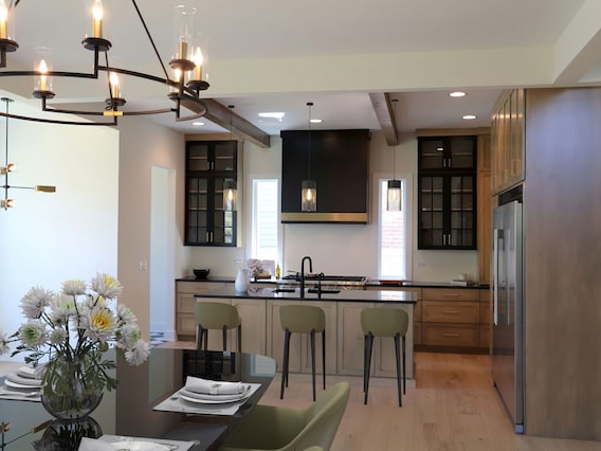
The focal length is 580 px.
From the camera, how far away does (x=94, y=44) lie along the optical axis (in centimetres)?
180

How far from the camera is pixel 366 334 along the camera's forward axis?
5077 millimetres

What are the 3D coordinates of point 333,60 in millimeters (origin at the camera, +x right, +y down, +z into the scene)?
(247, -1224, 4309)

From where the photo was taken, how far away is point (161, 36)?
151 inches

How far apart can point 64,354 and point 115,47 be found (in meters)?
2.81

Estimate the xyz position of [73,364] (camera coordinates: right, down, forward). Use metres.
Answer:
(-0.76, 0.47, 1.93)

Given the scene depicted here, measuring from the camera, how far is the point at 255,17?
3.46 m

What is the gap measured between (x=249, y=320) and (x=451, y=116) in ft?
10.8

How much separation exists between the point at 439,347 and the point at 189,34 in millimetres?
5993

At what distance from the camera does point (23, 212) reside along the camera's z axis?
648cm

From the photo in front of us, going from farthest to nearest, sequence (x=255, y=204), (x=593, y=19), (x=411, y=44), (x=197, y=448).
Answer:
(x=255, y=204), (x=411, y=44), (x=593, y=19), (x=197, y=448)

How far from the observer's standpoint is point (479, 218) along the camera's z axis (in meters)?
7.40

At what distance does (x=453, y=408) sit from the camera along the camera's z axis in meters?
4.92

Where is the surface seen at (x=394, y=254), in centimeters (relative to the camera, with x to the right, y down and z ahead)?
(128, 40, 794)

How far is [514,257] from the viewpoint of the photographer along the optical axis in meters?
4.39

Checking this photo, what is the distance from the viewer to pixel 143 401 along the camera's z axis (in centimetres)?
225

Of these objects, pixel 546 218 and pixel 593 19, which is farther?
pixel 546 218

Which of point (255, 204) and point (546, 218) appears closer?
point (546, 218)

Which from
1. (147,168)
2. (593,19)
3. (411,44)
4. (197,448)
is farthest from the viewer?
(147,168)

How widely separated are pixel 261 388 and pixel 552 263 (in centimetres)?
269

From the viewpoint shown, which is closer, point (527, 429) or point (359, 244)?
point (527, 429)

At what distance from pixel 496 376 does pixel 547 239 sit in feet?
5.54

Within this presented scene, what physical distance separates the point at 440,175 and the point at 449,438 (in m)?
4.10
